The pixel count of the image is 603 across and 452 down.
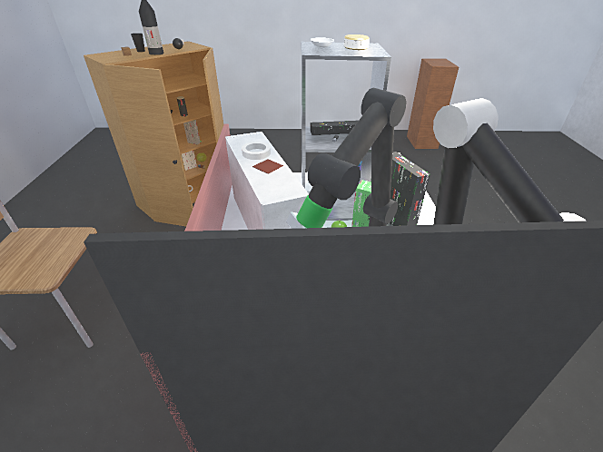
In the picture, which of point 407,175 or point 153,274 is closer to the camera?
point 153,274

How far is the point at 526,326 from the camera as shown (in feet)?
2.352

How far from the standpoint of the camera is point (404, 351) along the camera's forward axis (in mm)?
755

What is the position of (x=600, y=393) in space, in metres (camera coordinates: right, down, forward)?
(1.449, 0.809, 1.607)

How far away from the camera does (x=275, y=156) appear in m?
1.298

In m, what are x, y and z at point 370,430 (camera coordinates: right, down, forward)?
(0.203, 0.592, 1.003)

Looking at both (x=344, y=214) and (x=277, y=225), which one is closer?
(x=277, y=225)

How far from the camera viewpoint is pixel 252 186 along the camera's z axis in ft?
3.710

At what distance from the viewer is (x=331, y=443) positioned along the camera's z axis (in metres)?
1.044

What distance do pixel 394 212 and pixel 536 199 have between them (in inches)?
18.90

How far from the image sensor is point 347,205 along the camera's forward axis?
1.539m

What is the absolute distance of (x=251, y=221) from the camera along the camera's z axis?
130.2 cm

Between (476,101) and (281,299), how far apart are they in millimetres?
701

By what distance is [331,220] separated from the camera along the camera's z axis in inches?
57.91

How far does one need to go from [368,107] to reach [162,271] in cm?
66.5

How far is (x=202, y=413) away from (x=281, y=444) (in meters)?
0.292
